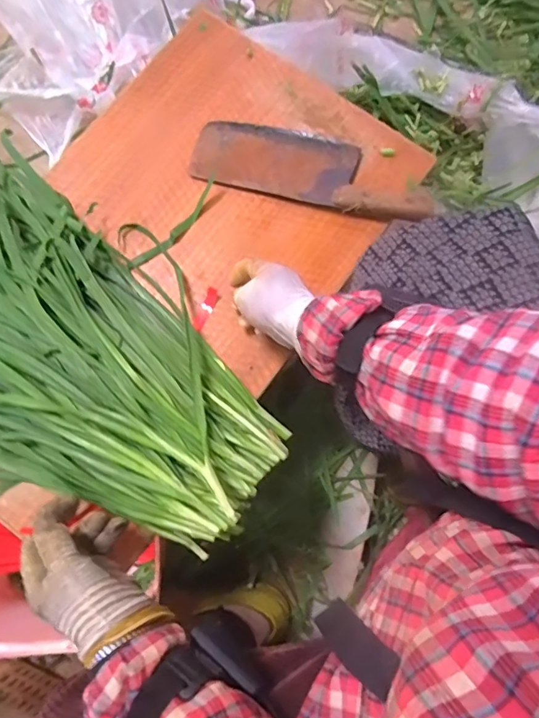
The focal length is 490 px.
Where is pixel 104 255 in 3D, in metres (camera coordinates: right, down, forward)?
(-0.180, -0.114, 0.539)

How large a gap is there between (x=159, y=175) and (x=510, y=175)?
23.88 inches

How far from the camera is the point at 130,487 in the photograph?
44.2 centimetres

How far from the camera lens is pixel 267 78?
0.616m

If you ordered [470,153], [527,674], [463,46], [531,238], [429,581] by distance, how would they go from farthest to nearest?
[463,46] > [470,153] > [531,238] > [429,581] > [527,674]

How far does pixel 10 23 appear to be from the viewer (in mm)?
979

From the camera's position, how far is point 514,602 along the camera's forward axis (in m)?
0.237

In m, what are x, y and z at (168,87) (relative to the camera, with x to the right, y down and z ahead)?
(-0.123, -0.331, 0.602)

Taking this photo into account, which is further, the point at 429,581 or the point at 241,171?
the point at 241,171

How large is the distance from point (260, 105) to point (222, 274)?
0.746ft

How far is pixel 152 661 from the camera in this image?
0.335 m

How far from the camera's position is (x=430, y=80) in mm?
806

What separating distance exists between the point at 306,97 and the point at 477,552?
0.538 m

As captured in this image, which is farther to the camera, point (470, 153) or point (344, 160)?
point (470, 153)

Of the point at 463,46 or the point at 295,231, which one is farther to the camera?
the point at 463,46

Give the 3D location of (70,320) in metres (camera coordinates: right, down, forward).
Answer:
(-0.189, -0.036, 0.466)

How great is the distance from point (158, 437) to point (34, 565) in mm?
141

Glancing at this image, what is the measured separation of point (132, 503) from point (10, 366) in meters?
0.172

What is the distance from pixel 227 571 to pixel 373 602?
0.410 metres

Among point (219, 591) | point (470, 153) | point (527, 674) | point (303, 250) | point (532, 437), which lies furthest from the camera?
point (470, 153)

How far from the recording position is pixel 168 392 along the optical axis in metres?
0.454

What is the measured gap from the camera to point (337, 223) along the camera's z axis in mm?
572

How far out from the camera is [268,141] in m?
0.586
